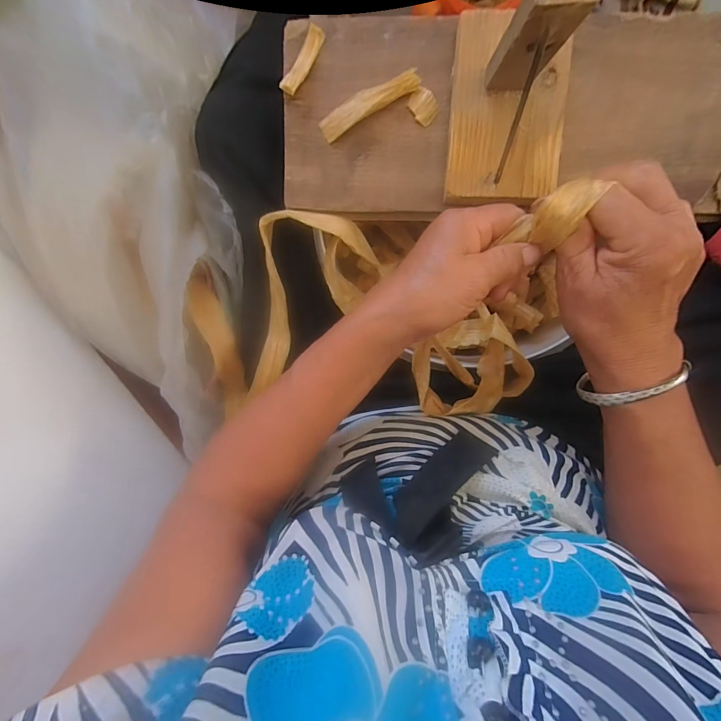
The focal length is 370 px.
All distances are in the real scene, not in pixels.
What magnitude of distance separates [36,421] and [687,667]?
544 millimetres

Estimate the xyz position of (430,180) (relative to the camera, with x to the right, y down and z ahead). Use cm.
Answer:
(6.2, -16.0, 33.0)

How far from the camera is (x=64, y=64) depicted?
337mm

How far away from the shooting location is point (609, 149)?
320mm

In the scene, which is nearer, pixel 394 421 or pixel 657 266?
pixel 657 266

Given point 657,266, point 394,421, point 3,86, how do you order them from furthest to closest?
point 3,86 > point 394,421 > point 657,266

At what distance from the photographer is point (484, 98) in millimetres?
297

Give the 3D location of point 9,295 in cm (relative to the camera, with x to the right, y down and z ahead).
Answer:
(-40.2, -7.4, 42.6)

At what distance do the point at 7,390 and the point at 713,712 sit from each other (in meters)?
0.55

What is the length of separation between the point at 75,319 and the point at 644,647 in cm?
57.6

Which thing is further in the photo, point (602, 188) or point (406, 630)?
point (602, 188)

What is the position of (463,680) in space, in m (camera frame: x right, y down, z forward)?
(0.045, 0.139, 0.162)

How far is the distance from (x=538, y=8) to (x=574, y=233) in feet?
0.40

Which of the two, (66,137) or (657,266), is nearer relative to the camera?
(657,266)

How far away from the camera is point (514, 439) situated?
0.29 m

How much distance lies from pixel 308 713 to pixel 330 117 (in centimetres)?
38.9

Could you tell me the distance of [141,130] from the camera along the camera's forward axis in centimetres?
31.7

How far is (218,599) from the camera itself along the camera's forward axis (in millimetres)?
206

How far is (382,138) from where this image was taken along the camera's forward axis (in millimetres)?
326

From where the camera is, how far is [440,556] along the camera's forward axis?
8.01 inches

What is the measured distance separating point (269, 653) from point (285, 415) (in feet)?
0.42

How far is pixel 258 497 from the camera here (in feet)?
0.86

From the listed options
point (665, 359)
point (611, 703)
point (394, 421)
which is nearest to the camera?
point (611, 703)
